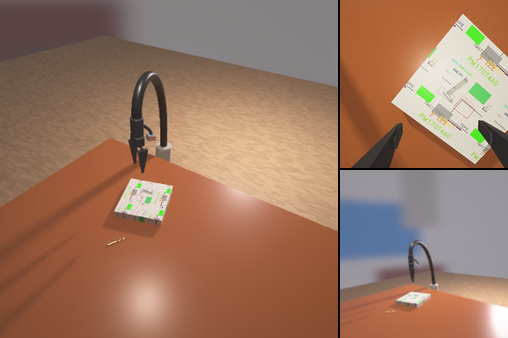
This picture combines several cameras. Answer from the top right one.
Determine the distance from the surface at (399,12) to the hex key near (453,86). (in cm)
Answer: around 17.1 cm
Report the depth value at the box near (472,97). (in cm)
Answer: around 23.7 cm
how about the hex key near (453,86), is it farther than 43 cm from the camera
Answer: no
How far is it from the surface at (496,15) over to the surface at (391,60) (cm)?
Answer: around 22.5 cm
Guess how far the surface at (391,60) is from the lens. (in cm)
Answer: around 25.5 cm
